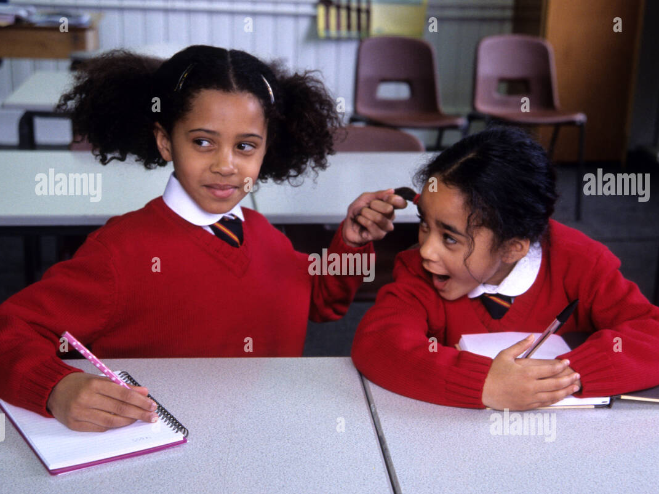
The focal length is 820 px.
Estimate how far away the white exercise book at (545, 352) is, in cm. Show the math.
Edges: (457, 345), (610, 402)
Real size ≈ 24.8 cm
Apparent size = √((610 − 457)² + (402 − 345)²) = 163 px
Depth = focal length × real size ÷ apparent size = 820 × 24.8 ÷ 163 = 124.8 cm
